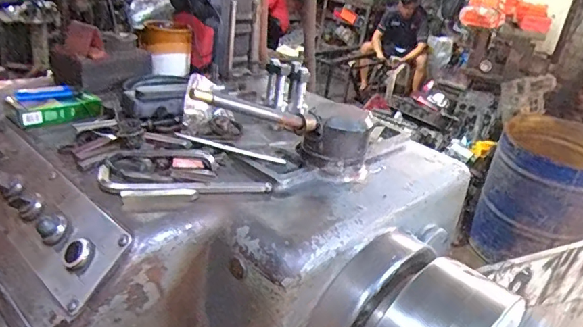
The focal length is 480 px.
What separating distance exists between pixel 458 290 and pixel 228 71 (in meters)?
0.529

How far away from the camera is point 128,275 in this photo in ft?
1.424

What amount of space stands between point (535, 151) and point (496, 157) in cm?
19.8

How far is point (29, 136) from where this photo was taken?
1.946 ft

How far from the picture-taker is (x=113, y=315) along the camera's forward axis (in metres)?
0.437

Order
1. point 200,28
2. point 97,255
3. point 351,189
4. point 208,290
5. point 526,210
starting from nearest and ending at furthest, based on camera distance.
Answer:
point 97,255 < point 208,290 < point 351,189 < point 200,28 < point 526,210

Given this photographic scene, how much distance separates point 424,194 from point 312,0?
649 millimetres

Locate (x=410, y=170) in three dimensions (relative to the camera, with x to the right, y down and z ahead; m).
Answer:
(0.161, 0.010, 0.653)

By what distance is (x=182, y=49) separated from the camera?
829 mm

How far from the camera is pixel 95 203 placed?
47.6 cm

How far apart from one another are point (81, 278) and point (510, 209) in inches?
101.12

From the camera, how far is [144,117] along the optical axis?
1.953 feet

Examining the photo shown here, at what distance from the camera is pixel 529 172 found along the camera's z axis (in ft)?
8.161

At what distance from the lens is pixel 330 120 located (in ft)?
1.831

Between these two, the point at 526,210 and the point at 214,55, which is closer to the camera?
the point at 214,55

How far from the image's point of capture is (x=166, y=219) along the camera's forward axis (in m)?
0.471

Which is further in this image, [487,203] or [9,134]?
[487,203]

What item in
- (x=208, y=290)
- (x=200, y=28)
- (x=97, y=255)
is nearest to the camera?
(x=97, y=255)

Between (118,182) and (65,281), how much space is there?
0.104 metres

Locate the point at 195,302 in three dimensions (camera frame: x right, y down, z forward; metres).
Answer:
(-0.104, 0.150, 0.523)

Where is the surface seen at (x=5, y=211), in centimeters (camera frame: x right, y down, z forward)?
(-30.1, 5.1, 51.1)

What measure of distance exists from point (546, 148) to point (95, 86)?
99.38 inches

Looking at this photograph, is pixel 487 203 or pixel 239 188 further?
pixel 487 203
